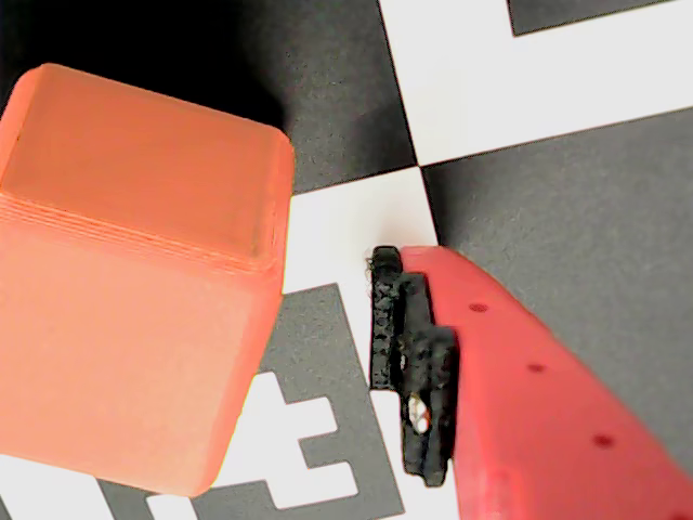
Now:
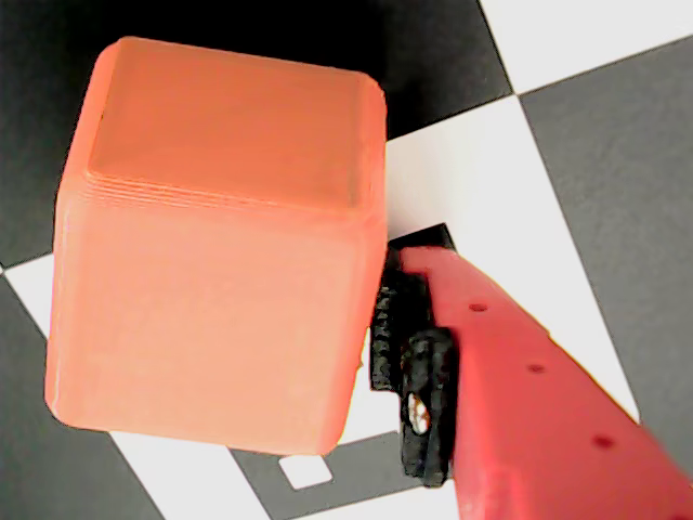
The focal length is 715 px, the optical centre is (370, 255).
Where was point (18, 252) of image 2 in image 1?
out of view
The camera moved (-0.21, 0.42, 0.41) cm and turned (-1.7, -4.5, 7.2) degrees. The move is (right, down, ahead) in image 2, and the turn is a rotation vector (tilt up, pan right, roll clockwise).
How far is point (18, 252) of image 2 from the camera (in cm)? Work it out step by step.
Same point in image 1: out of view, so can't triangulate
Estimated depth ≈ 6.6 cm
